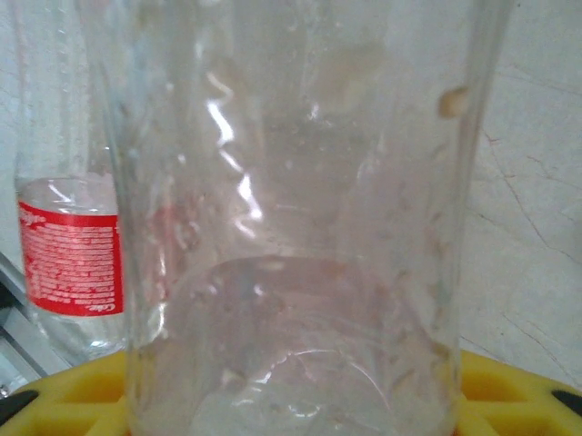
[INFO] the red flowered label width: 1.5 inches
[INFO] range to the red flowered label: 5.3 inches
